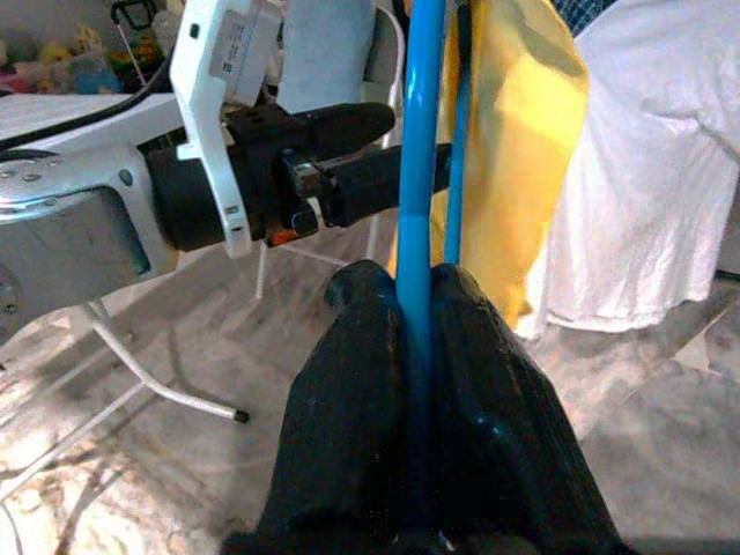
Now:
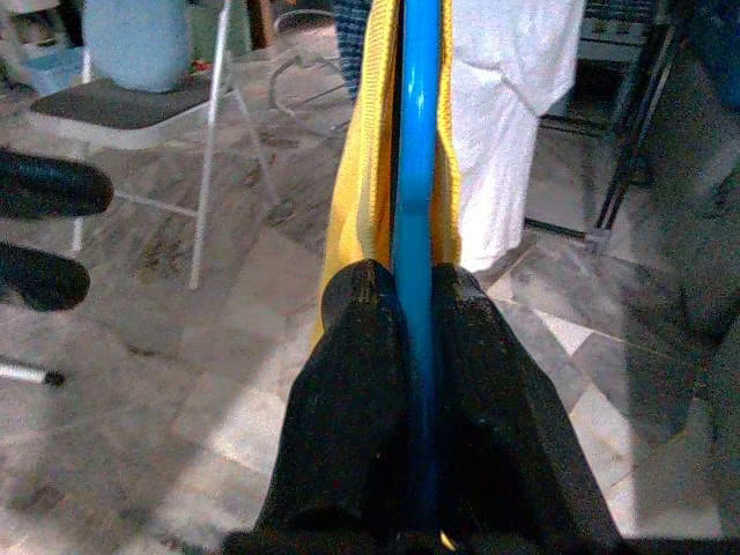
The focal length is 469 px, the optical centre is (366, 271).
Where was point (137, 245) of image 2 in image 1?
[306, 296]
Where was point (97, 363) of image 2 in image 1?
[275, 405]
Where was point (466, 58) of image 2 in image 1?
[656, 109]
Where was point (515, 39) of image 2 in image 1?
[716, 85]
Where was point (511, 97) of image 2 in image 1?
[707, 145]
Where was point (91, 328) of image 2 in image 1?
[270, 372]
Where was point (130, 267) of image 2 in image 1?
[301, 316]
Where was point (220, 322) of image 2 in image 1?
hidden
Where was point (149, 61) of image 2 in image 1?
hidden
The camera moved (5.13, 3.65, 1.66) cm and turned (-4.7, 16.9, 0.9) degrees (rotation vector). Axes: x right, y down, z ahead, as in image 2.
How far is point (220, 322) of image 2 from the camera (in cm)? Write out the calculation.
In image 1: hidden, so can't triangulate
Depth ≈ 107.7 cm
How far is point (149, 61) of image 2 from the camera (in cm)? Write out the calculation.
In image 1: hidden, so can't triangulate
Depth ≈ 104.4 cm
